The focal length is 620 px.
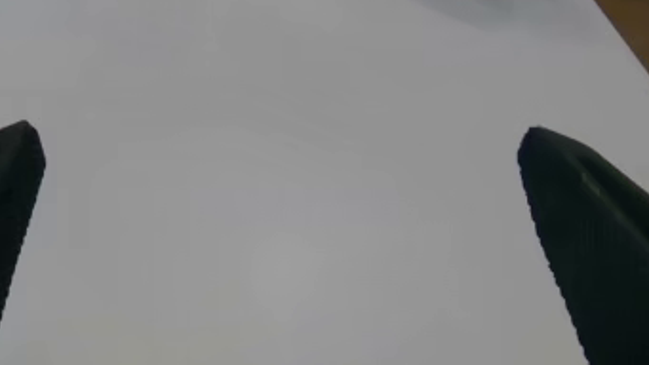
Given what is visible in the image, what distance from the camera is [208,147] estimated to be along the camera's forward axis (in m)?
0.318

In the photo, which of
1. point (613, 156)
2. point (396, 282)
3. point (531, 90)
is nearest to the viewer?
point (396, 282)

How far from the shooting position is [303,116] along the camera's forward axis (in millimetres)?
352

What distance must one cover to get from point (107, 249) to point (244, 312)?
6.5 cm

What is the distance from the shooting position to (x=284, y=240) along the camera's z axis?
0.285 metres

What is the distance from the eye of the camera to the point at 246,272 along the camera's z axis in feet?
0.877

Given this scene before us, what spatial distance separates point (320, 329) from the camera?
0.256 metres

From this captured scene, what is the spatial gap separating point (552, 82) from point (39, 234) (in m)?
0.340

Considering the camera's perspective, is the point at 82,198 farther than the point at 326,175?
No

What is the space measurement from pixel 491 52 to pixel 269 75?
169 mm

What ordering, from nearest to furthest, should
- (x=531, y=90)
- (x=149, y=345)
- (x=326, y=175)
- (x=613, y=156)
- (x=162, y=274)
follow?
(x=149, y=345)
(x=162, y=274)
(x=326, y=175)
(x=613, y=156)
(x=531, y=90)

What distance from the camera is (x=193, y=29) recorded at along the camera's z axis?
39.3cm

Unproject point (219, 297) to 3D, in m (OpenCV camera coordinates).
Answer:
(-0.044, 0.048, 0.255)

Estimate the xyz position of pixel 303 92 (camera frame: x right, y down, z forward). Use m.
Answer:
(-0.014, -0.054, 0.369)

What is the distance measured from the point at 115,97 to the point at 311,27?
0.506ft

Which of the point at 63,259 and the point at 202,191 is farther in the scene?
the point at 202,191

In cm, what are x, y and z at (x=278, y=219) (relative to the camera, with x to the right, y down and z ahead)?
(-2.3, 1.8, 29.4)

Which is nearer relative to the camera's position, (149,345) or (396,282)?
(149,345)

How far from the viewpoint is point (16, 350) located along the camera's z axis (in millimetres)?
216

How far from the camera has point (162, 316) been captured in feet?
0.794

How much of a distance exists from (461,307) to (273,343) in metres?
0.088

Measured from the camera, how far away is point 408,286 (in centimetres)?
28.4

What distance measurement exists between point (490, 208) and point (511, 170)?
3.7cm
